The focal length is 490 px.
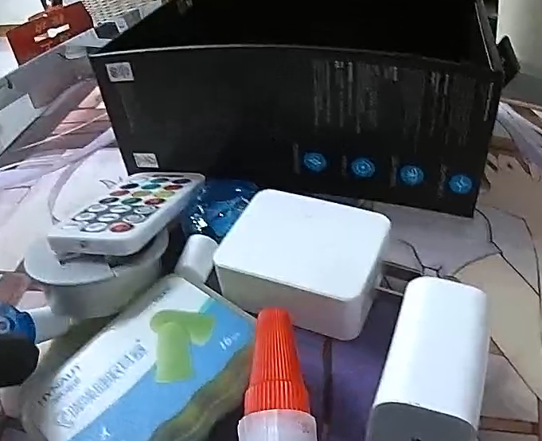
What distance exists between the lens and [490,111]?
0.176 meters

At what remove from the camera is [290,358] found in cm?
13.3

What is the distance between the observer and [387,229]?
0.579 ft

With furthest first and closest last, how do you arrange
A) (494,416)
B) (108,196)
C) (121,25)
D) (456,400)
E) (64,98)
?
(121,25) → (64,98) → (108,196) → (494,416) → (456,400)

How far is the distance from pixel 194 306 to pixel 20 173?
0.631ft

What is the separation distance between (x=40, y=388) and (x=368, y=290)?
0.380ft

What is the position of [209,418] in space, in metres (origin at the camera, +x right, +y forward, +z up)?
(-0.019, 0.136, -0.058)

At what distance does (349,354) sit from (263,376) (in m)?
0.048

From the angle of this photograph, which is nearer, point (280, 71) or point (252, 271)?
point (252, 271)

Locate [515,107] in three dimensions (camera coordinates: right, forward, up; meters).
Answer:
(0.159, 0.293, 0.084)

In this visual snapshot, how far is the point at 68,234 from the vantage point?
171 millimetres

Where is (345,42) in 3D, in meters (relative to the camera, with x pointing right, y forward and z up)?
(0.044, 0.288, 0.113)

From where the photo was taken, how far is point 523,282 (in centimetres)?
18.3

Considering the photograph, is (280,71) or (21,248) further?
(21,248)

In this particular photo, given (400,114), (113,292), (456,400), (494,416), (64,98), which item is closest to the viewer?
(456,400)

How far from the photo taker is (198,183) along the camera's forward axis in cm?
22.9

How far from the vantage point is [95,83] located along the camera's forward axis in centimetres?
37.6

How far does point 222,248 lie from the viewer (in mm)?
176

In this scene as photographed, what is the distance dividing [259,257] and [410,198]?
84 mm

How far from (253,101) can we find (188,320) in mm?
99

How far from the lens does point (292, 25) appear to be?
0.289m

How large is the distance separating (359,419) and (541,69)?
32.6 centimetres
